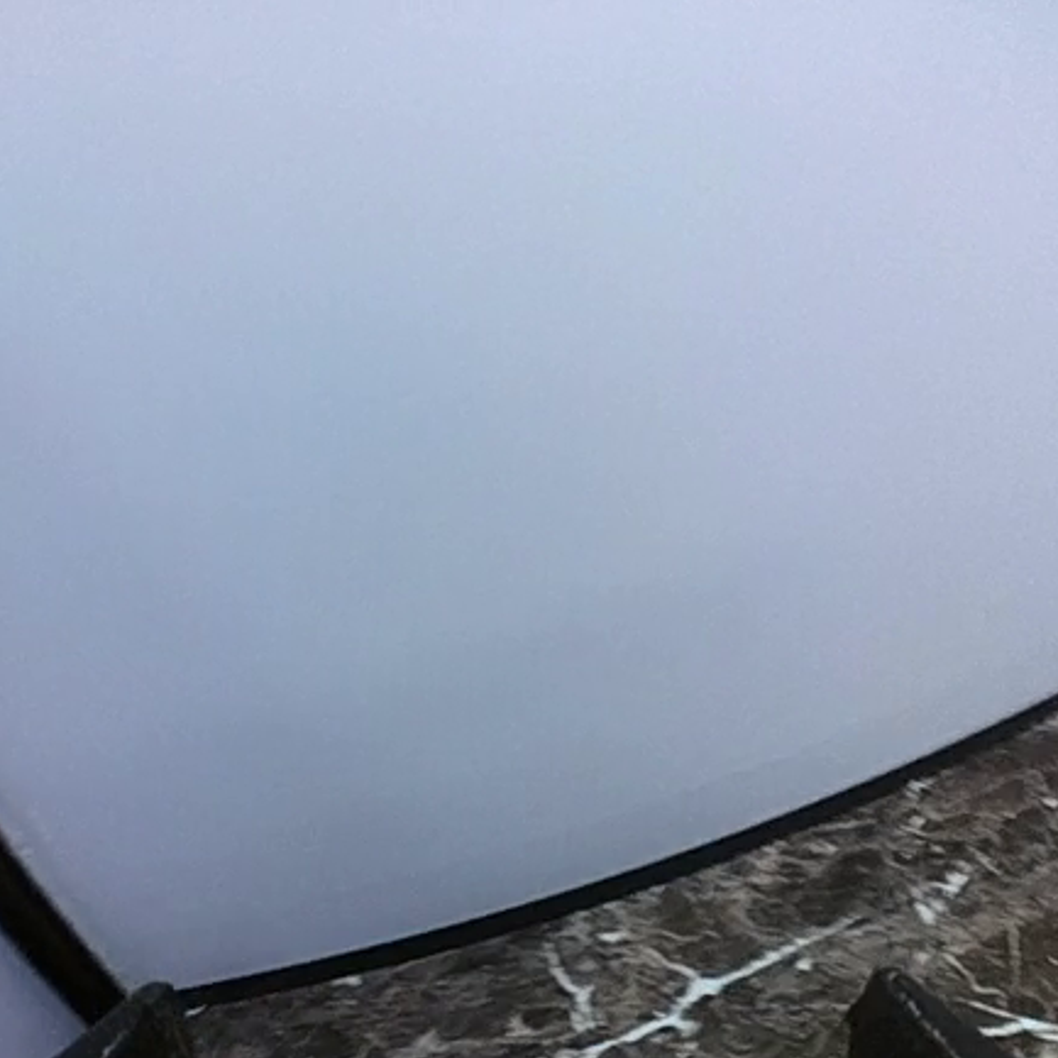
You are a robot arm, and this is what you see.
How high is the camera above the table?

39.6 cm

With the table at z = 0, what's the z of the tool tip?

30.5 cm

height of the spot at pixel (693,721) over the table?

5.5 cm

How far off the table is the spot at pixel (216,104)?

45.5 cm

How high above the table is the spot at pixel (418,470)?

26.0 cm

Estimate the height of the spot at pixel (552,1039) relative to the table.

0.0 cm

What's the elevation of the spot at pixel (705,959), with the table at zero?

0.0 cm

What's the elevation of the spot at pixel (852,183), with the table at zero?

34.5 cm

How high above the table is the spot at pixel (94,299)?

39.1 cm

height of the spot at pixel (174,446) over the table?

31.2 cm

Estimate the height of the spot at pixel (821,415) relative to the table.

22.2 cm

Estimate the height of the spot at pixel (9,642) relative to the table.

24.8 cm

